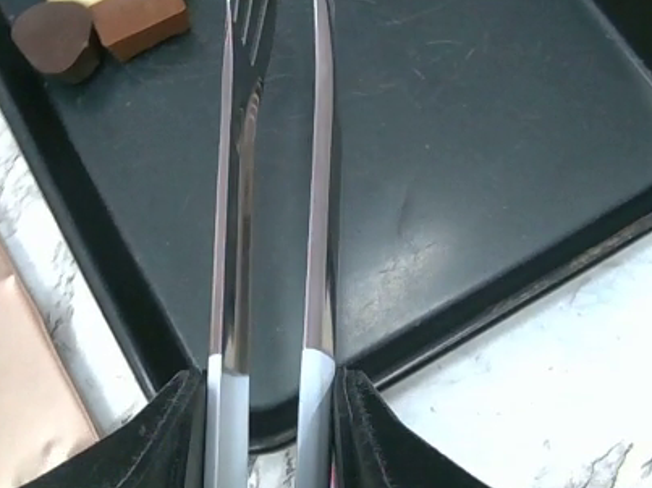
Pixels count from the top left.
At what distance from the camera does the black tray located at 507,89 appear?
Approx. 10.3 in
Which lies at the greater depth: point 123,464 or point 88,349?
Point 88,349
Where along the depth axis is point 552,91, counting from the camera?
Approx. 10.2 in
